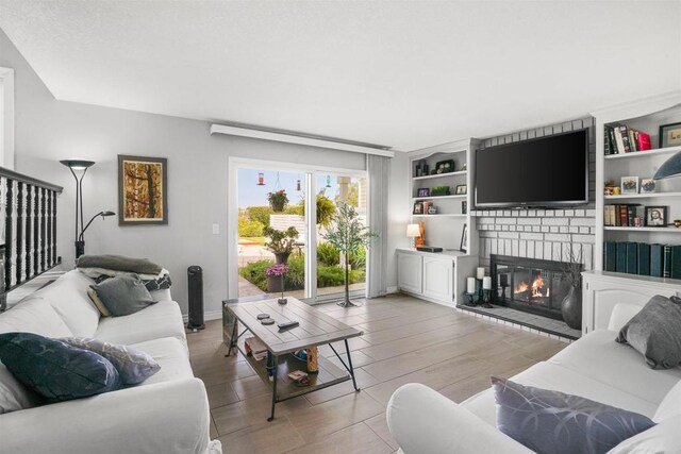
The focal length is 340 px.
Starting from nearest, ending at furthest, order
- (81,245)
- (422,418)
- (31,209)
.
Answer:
(422,418) → (31,209) → (81,245)

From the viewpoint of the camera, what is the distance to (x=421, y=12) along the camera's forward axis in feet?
6.23

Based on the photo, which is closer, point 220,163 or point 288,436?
point 288,436

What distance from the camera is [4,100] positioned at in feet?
9.86

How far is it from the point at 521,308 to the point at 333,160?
10.9 feet

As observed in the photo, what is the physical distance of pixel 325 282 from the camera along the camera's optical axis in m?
5.44

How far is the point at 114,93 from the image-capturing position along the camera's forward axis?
3164mm

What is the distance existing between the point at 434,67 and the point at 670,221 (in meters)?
2.81

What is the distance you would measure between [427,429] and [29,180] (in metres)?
2.87

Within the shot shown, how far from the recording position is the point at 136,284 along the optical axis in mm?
2900

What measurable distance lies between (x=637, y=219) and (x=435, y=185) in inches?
109

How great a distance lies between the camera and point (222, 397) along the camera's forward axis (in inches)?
94.5

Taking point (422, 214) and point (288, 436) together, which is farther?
point (422, 214)

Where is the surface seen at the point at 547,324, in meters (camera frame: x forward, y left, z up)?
(3.91, -2.39, -1.13)

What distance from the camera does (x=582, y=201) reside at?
3.67m

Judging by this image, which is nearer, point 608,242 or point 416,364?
point 416,364

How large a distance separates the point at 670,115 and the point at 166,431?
4684 millimetres

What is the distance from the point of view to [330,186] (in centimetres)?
522

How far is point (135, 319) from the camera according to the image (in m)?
2.59

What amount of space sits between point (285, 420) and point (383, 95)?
2.76 metres

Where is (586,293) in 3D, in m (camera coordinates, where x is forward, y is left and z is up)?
(3.31, -2.41, -0.66)

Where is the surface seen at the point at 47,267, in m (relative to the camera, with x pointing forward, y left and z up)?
(2.89, 2.50, -0.35)

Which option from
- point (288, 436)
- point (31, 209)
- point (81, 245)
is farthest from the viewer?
point (81, 245)
